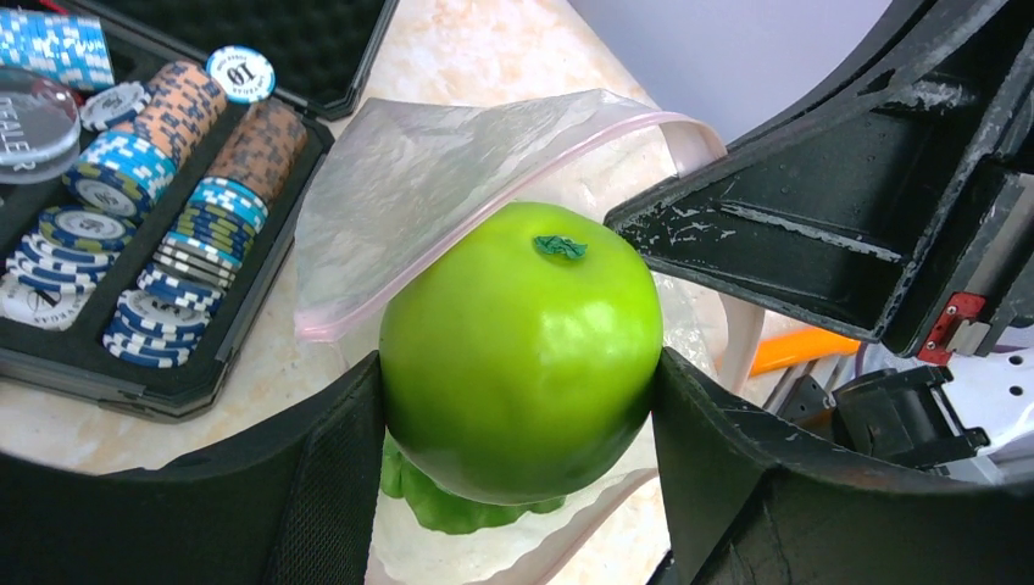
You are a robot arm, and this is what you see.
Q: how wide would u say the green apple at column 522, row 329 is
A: 0.076 m.
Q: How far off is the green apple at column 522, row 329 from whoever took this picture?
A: 0.111 m.
